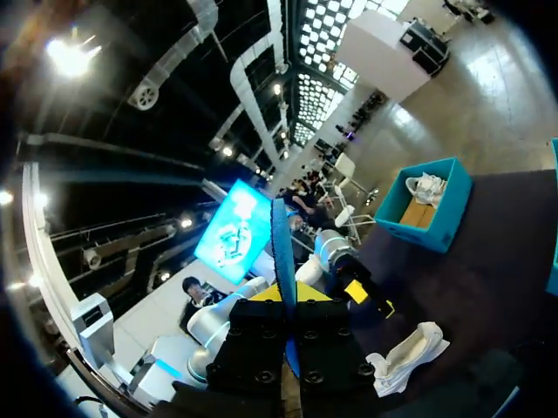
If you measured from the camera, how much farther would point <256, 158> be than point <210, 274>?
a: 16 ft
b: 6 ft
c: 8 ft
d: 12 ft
d
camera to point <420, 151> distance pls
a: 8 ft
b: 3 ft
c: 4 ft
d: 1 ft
a
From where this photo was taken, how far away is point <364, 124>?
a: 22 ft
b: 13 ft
a
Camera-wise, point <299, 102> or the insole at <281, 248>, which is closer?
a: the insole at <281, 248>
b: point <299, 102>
a
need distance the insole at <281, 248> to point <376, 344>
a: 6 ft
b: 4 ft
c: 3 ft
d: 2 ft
d
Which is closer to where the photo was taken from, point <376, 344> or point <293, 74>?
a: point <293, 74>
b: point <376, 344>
b
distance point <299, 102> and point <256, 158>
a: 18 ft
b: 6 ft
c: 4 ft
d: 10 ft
d
